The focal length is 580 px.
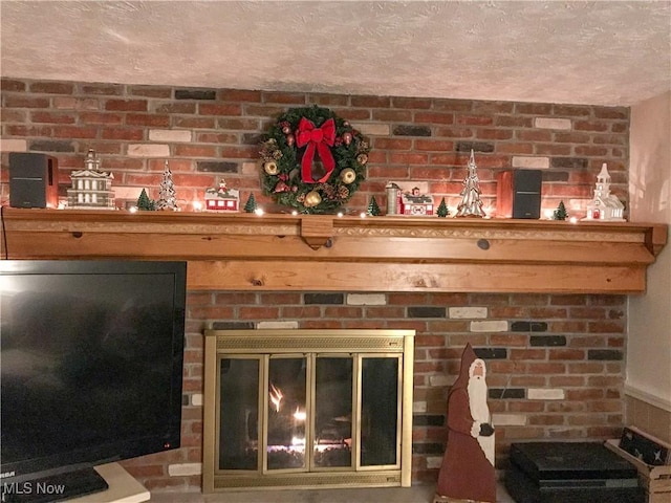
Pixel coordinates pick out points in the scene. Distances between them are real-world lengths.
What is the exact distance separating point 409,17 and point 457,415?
161cm

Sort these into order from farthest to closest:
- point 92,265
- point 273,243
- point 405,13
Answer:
point 273,243 > point 92,265 > point 405,13

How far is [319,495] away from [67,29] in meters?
2.15

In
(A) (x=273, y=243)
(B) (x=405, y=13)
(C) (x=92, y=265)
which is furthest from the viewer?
(A) (x=273, y=243)

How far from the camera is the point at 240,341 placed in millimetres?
2656

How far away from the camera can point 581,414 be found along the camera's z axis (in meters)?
2.82

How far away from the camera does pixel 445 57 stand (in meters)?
2.14

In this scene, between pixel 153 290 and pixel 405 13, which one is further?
pixel 153 290

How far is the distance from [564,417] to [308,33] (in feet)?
7.02

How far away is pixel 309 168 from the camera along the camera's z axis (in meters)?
2.58

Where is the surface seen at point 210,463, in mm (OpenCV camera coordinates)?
(-569, 964, 2639)

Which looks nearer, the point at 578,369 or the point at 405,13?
the point at 405,13

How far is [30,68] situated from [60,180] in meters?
0.47

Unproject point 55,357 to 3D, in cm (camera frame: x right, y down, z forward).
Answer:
(-98, 37, 204)

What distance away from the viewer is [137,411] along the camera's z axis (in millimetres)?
2178

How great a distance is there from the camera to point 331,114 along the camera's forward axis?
2.61m

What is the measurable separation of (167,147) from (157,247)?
49 centimetres

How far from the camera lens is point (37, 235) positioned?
2.36 meters

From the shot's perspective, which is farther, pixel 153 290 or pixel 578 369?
pixel 578 369

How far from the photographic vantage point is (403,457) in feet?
8.98

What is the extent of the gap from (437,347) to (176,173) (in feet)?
4.77

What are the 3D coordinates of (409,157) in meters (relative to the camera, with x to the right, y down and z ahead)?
(0.34, -0.44, 2.71)

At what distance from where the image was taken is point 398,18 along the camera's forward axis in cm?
179
